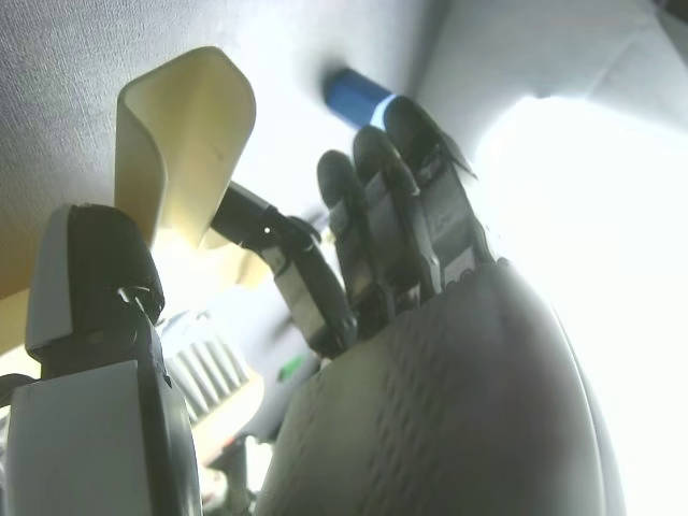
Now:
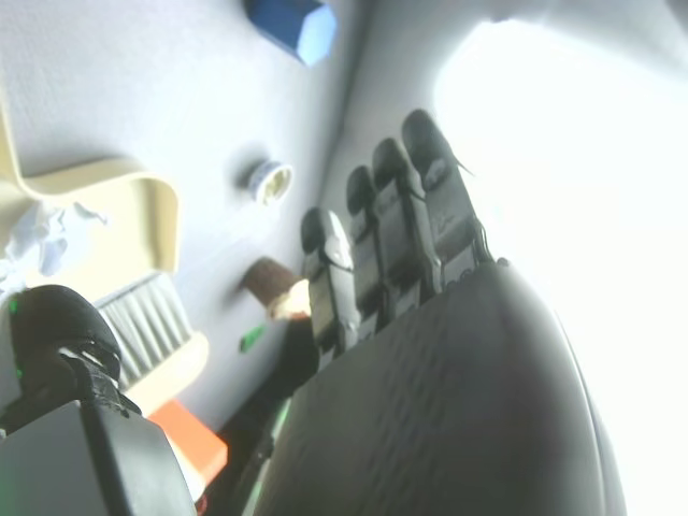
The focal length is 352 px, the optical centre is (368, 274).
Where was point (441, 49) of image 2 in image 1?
[485, 117]
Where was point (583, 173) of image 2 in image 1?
[620, 228]
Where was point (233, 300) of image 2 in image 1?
[280, 334]
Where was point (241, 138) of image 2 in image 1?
[306, 196]
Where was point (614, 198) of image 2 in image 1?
[651, 252]
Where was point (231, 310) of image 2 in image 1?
[277, 343]
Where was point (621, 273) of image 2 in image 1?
[660, 321]
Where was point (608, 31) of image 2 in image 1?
[645, 111]
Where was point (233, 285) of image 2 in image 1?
[281, 320]
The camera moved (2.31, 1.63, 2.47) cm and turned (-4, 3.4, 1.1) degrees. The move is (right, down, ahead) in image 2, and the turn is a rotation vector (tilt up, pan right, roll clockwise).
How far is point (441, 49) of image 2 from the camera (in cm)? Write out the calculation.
Match in image 1: (485, 117)
Lens distortion: small
Without the rotation = (485, 117) rotated by (4, -3.4, -1.1) degrees = (463, 88)
Disparity in y = 88 - 49 = 39 px
Pixels from centre = 88 - 274 = -186 px
Depth = (focal length * move down - pixels from centre * move ahead) / disparity = (352 * 1.63 - (-186) * 2.47) / 39 = (573.76 - (-459.42)) / 39 = 1033.18 / 39 = 26.5 cm
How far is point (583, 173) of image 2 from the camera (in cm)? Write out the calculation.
Match in image 1: (620, 228)
Lens distortion: small
Without the rotation = (620, 228) rotated by (4, -3.4, -1.1) degrees = (591, 201)
Disparity in y = 201 - 173 = 28 px
Pixels from centre = 201 - 274 = -73 px
Depth = (focal length * move down - pixels from centre * move ahead) / disparity = (352 * 1.63 - (-73) * 2.47) / 28 = (573.76 - (-180.31)) / 28 = 754.07 / 28 = 26.9 cm
